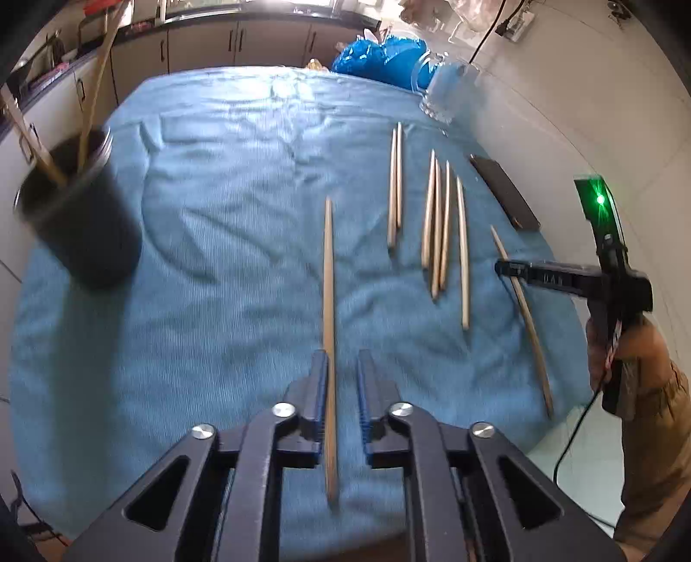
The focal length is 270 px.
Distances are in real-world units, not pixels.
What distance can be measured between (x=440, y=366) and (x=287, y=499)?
15.0 centimetres

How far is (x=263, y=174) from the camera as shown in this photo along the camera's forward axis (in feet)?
0.791

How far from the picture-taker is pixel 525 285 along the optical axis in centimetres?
27.5

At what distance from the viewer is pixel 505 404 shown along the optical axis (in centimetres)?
19.4

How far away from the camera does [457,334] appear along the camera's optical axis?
21.5cm

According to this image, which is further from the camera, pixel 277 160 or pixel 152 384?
pixel 277 160

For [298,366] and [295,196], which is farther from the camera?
[295,196]

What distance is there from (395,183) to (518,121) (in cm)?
47.7

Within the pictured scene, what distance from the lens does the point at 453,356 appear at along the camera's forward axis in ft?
0.668

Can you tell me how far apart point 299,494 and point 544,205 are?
63.8 cm

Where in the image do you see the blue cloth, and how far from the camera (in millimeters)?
[216,260], 187 millimeters

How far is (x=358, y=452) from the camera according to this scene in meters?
0.150

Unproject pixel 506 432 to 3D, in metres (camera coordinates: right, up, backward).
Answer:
(0.148, -0.129, -0.181)

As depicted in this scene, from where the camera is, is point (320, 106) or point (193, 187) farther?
point (320, 106)

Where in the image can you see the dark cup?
(78, 215)

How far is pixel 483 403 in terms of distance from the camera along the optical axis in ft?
0.621

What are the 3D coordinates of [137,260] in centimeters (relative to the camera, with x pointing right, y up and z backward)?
(-16.4, 2.3, -16.4)

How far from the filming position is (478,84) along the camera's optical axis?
0.505 meters

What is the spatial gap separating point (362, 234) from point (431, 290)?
8.0 cm

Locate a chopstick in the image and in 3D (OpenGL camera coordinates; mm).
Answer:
[329,302], at (-10, -10, -197)
